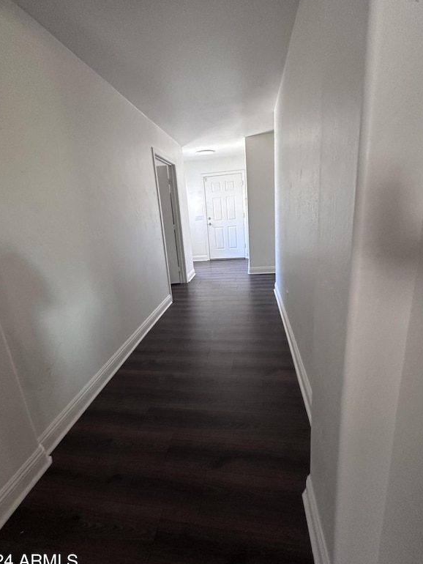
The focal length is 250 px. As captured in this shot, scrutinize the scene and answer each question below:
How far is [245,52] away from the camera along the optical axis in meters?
1.85

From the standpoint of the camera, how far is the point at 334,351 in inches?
26.8

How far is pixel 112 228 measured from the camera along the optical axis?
84.1 inches

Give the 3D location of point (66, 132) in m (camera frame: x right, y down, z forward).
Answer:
(-0.97, -1.00, 1.60)

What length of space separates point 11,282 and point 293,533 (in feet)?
5.47

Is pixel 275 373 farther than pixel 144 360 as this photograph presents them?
No

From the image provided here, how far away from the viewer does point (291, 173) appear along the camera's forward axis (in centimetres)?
203

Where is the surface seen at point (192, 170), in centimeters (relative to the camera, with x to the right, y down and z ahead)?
(-48, -274, 596)

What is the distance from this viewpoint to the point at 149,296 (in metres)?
2.92

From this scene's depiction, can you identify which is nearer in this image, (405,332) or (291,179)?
(405,332)

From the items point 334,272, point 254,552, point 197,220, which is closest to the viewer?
point 334,272

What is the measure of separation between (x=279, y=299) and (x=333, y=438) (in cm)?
256

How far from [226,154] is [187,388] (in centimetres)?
529

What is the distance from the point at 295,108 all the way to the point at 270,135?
2643mm

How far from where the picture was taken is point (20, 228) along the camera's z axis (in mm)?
1263

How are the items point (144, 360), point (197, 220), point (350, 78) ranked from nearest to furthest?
1. point (350, 78)
2. point (144, 360)
3. point (197, 220)

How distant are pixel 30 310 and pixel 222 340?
1.66 metres

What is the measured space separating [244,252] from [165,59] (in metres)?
4.80

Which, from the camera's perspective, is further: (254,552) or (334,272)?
(254,552)

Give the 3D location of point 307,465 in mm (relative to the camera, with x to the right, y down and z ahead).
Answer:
(468, 900, 1242)

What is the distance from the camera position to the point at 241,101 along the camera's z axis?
2718mm

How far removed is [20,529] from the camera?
1060 millimetres

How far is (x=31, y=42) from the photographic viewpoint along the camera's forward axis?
1352 millimetres
